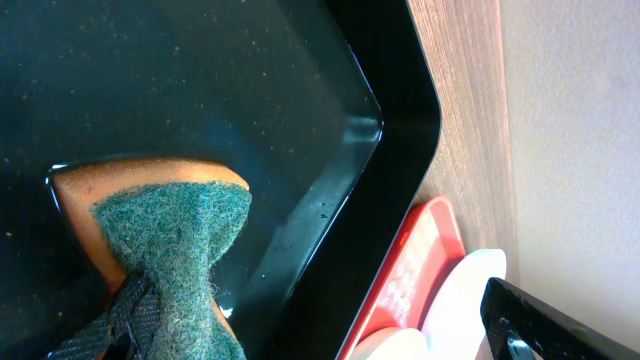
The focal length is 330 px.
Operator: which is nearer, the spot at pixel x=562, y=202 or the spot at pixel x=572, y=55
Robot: spot at pixel x=572, y=55
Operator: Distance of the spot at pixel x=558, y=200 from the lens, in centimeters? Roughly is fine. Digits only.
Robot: 53
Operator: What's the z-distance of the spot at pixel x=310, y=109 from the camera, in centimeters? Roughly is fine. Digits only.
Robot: 17
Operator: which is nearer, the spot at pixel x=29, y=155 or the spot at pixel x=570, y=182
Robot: spot at pixel x=29, y=155
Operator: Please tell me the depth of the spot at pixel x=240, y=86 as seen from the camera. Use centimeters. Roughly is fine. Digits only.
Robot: 14
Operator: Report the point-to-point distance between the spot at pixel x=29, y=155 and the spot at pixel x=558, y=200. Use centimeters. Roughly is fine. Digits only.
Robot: 65
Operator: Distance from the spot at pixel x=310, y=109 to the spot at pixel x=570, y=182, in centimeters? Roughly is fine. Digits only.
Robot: 50
